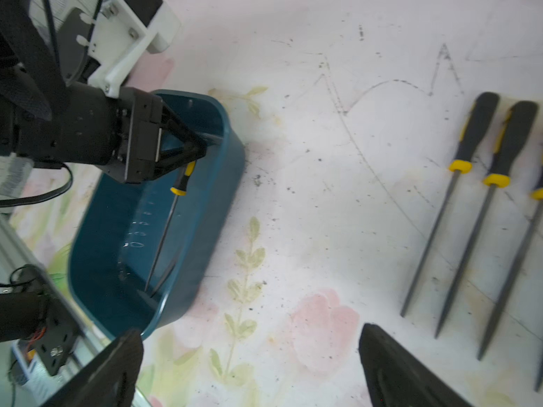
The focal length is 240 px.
Q: Is the gap between the fingertips and the black-and-yellow-handled steel file at pixel (483, 110) smaller than 11 centimeters?
A: nope
